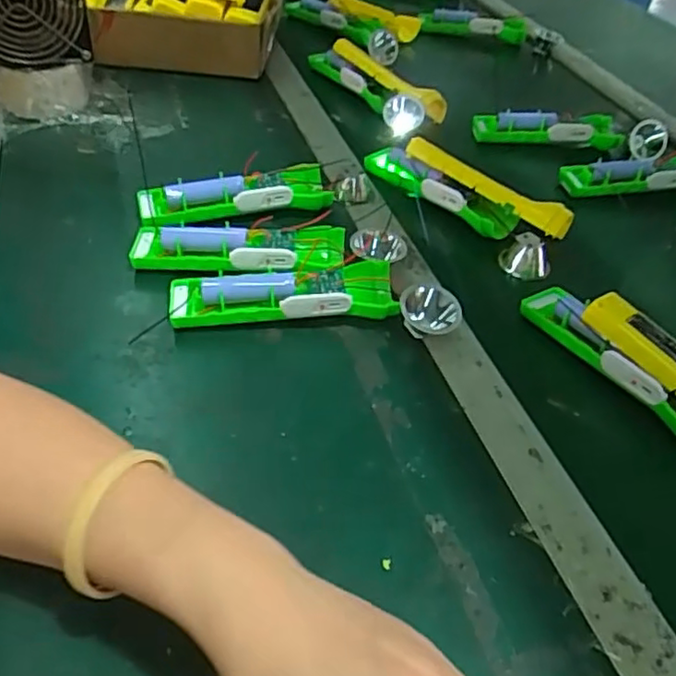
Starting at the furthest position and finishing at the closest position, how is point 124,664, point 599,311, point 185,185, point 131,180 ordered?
point 131,180
point 185,185
point 599,311
point 124,664

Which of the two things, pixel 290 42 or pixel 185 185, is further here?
pixel 290 42

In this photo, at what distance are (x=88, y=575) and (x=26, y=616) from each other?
0.08 meters

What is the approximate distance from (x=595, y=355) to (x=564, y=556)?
15.9 centimetres

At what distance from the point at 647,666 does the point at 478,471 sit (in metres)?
0.13

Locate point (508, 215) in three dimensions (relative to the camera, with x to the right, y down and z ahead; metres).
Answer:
(0.154, -0.111, 0.582)

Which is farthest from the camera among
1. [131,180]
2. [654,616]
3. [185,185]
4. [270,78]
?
[270,78]

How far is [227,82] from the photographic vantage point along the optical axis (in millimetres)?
772

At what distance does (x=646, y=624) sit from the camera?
0.33 m

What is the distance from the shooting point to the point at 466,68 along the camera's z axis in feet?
3.21

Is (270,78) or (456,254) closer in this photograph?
(456,254)

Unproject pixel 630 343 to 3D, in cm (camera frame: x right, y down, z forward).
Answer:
(19.9, 0.4, 44.0)

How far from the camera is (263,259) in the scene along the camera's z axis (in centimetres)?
48.6

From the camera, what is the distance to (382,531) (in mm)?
358

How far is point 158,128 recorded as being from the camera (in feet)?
2.19

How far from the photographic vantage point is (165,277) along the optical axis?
1.629 ft

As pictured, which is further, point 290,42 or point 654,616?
point 290,42

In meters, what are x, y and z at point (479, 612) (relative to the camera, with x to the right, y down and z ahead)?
(0.072, 0.141, 0.331)

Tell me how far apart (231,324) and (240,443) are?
0.337 ft

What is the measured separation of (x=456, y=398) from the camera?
0.43 meters

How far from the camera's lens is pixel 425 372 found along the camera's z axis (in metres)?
0.45

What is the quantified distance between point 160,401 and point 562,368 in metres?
0.29

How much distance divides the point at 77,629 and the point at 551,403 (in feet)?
1.15
